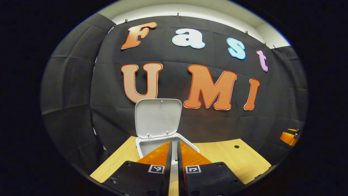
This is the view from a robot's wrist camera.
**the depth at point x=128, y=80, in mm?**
Maybe 562 millimeters.

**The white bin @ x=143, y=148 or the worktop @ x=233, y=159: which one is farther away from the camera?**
It would be the worktop.

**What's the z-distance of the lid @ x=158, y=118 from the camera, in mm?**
The camera is 371 millimeters from the lid @ x=158, y=118.

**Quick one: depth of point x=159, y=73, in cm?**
Around 54.7 centimeters.

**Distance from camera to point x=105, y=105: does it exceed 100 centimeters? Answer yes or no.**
no

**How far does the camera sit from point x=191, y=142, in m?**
Maybe 0.692 meters.

